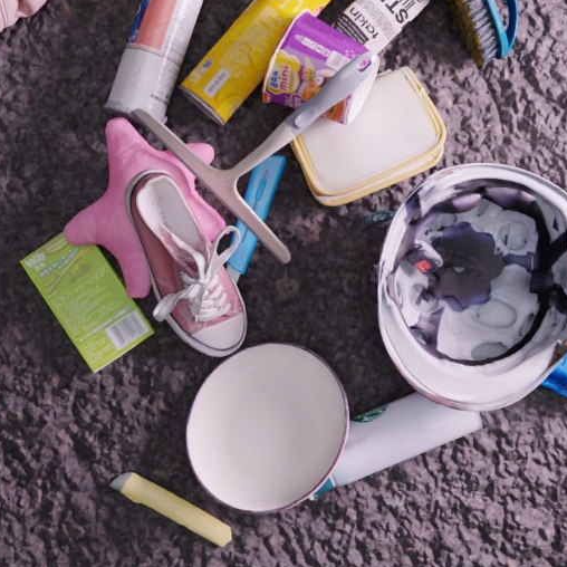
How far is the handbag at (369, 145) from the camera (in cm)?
118.1
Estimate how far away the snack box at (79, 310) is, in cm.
118.0
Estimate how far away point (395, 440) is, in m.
1.113
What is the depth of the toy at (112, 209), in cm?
116.4
